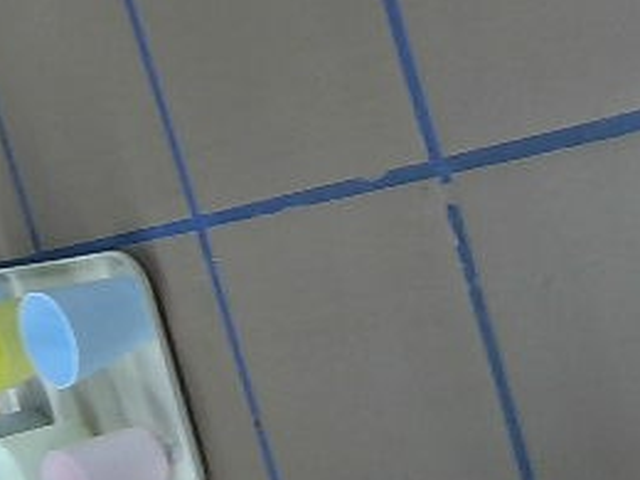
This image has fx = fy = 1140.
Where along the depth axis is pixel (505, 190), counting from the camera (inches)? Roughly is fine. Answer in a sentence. The range from the camera to pixel (505, 190) is 25in.
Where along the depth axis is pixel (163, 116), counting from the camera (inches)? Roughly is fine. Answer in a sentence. The range from the camera to pixel (163, 116) is 33in.
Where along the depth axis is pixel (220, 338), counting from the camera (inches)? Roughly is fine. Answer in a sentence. The range from the camera to pixel (220, 338) is 34in.
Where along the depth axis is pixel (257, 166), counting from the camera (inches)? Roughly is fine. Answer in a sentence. The range from the camera to pixel (257, 166) is 30in.
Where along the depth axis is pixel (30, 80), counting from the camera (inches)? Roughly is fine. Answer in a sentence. The range from the camera to pixel (30, 80) is 37in.
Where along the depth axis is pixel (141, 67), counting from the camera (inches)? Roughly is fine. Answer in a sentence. The range from the camera to pixel (141, 67) is 33in.
